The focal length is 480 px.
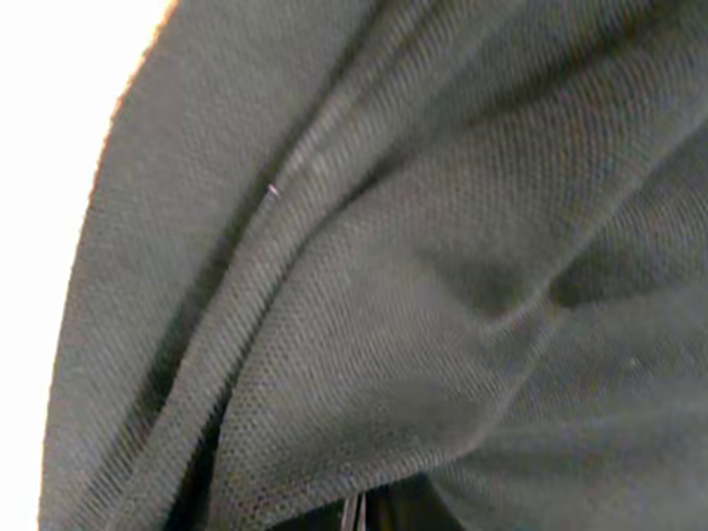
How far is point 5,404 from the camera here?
8.8 cm

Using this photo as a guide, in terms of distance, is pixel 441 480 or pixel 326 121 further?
pixel 441 480

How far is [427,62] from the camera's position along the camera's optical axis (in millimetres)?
81

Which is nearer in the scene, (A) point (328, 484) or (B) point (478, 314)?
(A) point (328, 484)

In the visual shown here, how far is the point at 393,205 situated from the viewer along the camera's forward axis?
0.280ft

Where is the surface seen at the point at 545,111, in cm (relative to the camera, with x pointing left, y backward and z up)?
(-3.4, -8.5, 2.8)

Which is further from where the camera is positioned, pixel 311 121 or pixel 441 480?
pixel 441 480

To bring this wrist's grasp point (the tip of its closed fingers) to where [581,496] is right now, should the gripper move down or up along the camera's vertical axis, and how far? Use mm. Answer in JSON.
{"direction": "down", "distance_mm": 22}

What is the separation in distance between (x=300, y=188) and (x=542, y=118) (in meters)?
0.045

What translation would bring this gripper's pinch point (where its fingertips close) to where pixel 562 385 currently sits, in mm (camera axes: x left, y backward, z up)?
(-42, -6, 8)

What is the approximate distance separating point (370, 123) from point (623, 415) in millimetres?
86

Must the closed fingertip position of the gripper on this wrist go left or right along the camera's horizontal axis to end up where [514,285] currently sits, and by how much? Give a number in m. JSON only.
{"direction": "right", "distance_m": 0.028}

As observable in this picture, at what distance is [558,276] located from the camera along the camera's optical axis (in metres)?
0.092

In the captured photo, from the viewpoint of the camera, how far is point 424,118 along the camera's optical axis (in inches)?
3.36

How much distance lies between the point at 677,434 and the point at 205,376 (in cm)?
11.0

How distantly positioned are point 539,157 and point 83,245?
0.266 feet

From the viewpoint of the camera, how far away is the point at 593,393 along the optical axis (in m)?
0.102

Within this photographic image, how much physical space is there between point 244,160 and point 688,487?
0.429 feet

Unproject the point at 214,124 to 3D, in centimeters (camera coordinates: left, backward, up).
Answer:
(2.3, -8.1, 2.4)

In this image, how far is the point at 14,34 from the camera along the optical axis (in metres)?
0.076

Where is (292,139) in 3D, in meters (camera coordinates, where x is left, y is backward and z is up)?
(0.011, -0.084, 0.022)

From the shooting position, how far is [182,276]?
86mm

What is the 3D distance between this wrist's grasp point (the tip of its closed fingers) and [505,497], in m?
0.041

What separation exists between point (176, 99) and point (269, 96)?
0.050 ft

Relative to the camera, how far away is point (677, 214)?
0.293ft
